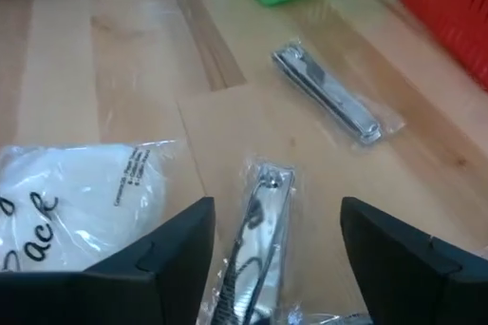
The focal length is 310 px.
Up or down: which image direction moves the gripper toward the wrapped nail clipper near (258, 239)?
A: down
B: up

A

Please state how far the white packet near (55, 203) has to travel left/right, up/down and forward/back, in directions relative to the camera, to get to the wrapped nail clipper near (258, 239).
A: 8 cm left; 2 cm down; 1 cm forward
B: 8 cm right; 2 cm down; 1 cm forward

B

